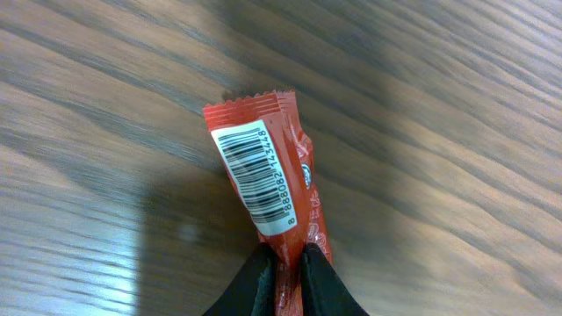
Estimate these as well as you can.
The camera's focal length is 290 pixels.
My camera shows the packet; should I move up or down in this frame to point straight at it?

Up.

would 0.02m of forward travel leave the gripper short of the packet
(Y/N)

N.

